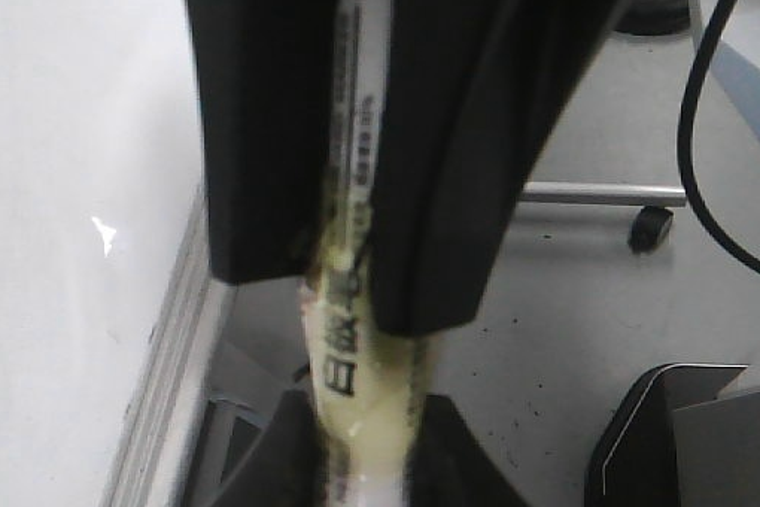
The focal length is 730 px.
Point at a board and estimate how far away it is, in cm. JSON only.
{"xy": [11, 209], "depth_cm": 19.6}
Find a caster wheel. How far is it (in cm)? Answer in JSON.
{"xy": [650, 227], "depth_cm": 97.1}
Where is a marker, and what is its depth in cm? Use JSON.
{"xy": [349, 360], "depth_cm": 9.0}
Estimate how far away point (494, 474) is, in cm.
8.8
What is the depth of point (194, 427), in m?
0.203
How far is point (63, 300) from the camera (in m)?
0.196
